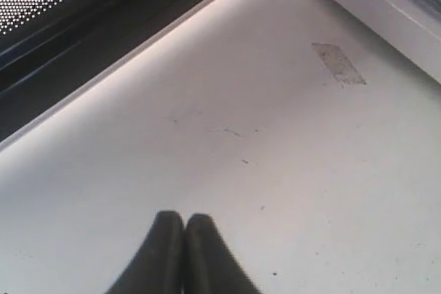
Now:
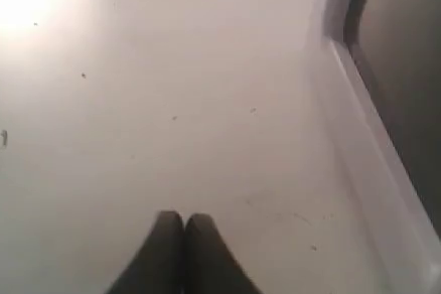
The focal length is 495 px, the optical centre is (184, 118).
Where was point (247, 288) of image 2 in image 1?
on the gripper
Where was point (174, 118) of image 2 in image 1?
hidden
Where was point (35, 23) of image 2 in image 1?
out of view
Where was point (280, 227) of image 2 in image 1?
[206, 150]
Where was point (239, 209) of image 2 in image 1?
[161, 136]
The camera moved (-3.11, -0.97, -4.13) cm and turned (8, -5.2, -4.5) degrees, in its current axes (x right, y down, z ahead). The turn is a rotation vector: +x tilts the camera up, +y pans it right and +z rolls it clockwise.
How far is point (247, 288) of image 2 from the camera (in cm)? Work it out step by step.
Match in image 1: it moves with the camera, so can't triangulate
Depth ~ 8.2 cm
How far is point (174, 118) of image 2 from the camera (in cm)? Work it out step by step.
Match in image 1: hidden, so can't triangulate
Depth ~ 47.4 cm
